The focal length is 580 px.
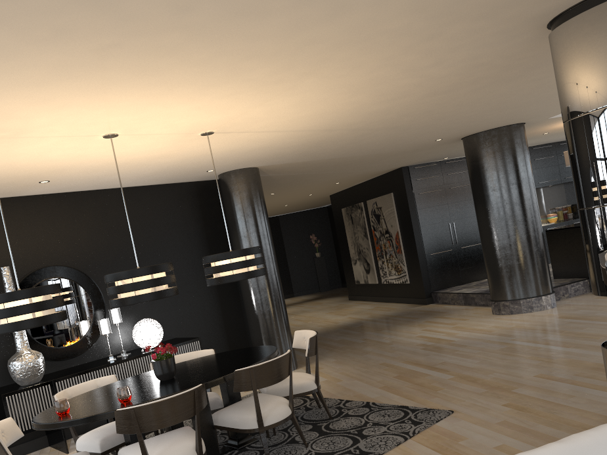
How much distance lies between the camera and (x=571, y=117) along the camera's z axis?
3894 millimetres

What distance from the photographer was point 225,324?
7.80 meters

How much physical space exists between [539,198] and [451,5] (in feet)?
35.9

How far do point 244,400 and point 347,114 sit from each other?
2.80 m

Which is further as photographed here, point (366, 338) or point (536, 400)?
point (366, 338)

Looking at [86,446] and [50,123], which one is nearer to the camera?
[50,123]

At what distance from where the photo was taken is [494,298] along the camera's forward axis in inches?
348

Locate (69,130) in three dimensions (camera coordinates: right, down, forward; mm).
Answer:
(-1676, -692, 4186)

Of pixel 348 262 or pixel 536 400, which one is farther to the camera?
pixel 348 262

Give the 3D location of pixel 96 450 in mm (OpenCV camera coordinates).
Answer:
(-1603, 1718, 4320)

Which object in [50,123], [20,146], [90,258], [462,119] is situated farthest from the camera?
[462,119]

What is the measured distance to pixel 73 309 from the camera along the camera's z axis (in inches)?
255

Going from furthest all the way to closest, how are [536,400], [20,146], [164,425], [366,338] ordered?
[366,338], [536,400], [20,146], [164,425]

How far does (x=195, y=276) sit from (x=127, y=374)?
180 centimetres

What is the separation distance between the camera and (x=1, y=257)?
6096mm

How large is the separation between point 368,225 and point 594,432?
37.0 feet

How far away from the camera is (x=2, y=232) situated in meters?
6.15

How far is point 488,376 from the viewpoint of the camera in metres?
5.61

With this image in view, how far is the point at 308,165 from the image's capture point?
852cm

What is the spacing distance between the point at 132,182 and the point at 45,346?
2.14 metres

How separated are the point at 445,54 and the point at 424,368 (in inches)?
140

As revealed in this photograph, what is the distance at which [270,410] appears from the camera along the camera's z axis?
14.3 feet

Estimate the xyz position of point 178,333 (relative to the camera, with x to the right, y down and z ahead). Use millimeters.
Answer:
(-1604, 1353, 7310)
